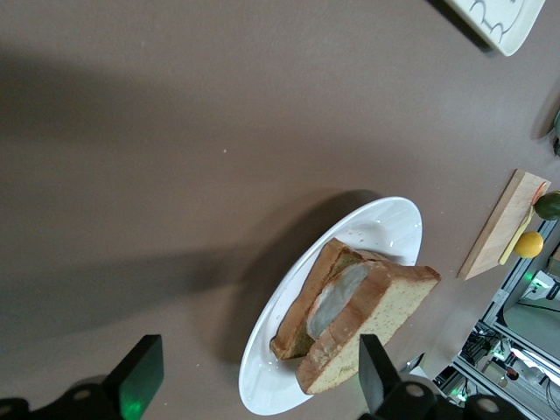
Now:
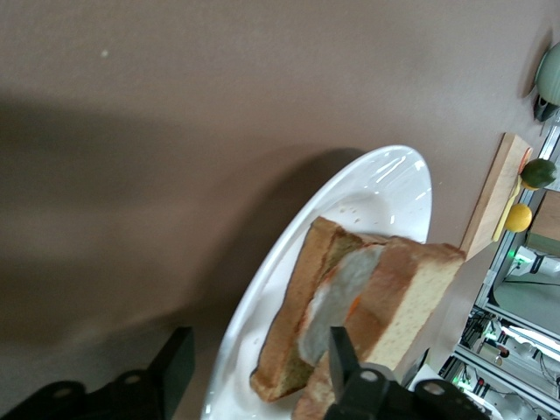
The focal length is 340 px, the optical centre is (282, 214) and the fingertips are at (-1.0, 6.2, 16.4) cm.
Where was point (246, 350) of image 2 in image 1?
[271, 322]
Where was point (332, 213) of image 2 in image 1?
[342, 234]
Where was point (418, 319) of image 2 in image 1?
[395, 319]
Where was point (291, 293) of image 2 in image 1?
[306, 287]
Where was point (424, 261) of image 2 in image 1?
[396, 279]
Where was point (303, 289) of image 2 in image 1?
[315, 286]
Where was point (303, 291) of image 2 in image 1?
[314, 287]
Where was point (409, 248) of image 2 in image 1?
[386, 270]
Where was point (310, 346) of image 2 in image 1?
[314, 326]
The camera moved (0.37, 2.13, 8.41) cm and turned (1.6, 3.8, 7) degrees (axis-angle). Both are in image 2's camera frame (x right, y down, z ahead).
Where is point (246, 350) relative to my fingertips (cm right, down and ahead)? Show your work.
Match in image 1: (271, 322)
Lens distortion: small
Without the rotation = (271, 322) rotated by (-1.6, -3.8, -7) degrees = (262, 335)
Parallax in x = 262 - 246 = 16 px
Pixels from centre = 262 - 282 = -20 px
Depth = (focal length × move right - pixels from centre × move ahead) / parallax = (340 × 0.37 - (-20) × 8.41) / 16 = (125.8 - (-168.2)) / 16 = 294 / 16 = 18.4 cm
Right of the camera = (x - centre x) × depth / focal length = (246 - 282) × 18.4 / 340 = -1.9 cm
Down from the camera = (y - centre y) × depth / focal length = (350 - 214) × 18.4 / 340 = 7.4 cm
Offset = (right, down, depth) - fingertips = (-1.9, 7.4, 18.4) - (-1.0, 6.2, 16.4) = (-0.9, 1.2, 2.0) cm
Between the fingers? no
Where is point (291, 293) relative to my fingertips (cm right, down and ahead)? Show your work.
Match in image 1: (306, 287)
Lens distortion: small
Without the rotation = (306, 287) rotated by (-1.6, -3.8, -7) degrees = (293, 295)
Parallax in x = 293 - 291 = 2 px, too small to triangulate
Depth by eye ≈ 19.6 cm
Right of the camera = (x - centre x) × depth / focal length = (291 - 282) × 19.6 / 340 = 0.5 cm
Down from the camera = (y - centre y) × depth / focal length = (293 - 214) × 19.6 / 340 = 4.6 cm
Offset = (right, down, depth) - fingertips = (0.5, 4.6, 19.6) - (-1.0, 6.2, 16.4) = (1.5, -1.6, 3.2) cm
Between the fingers? no
